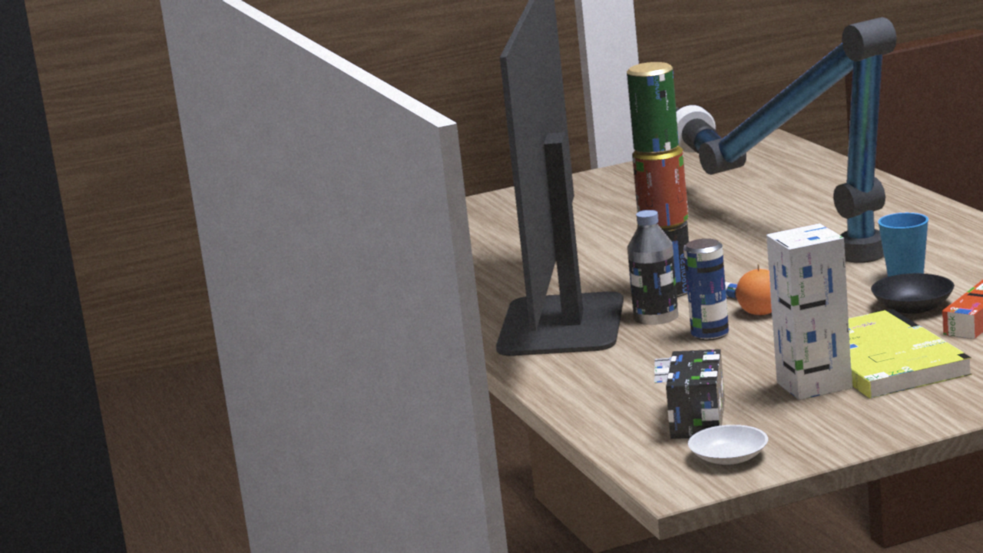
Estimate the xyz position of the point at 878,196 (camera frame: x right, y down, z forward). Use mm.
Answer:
(577, -119, 3034)

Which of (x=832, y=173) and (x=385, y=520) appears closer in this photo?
(x=385, y=520)

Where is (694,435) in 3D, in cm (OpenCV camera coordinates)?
(24.6, 19.3, 246.9)

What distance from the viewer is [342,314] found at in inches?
103.78

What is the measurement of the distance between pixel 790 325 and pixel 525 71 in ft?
1.592

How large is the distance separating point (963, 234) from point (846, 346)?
62.3 cm

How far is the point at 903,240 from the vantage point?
9.541 feet

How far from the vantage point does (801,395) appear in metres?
2.586

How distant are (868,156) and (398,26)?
2717mm

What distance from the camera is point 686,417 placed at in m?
2.504

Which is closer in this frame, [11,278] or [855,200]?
[855,200]

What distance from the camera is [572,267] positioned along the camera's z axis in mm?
2879

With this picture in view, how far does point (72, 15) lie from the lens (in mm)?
5283

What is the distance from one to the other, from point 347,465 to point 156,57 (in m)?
2.801

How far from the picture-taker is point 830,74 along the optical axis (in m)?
2.996

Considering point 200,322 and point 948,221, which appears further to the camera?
point 200,322

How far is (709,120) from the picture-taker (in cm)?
339.6
